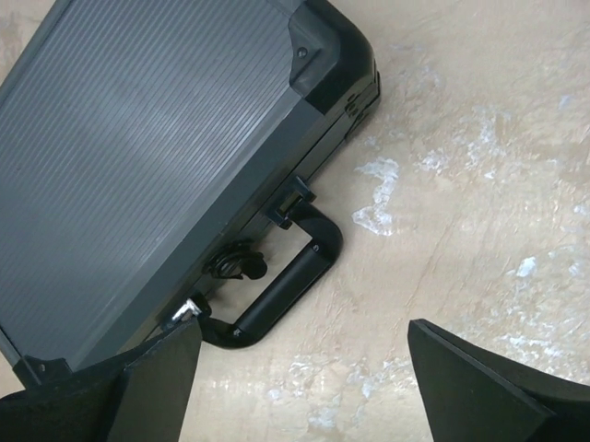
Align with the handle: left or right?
Left!
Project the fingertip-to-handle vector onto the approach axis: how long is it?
Something like 94 mm.
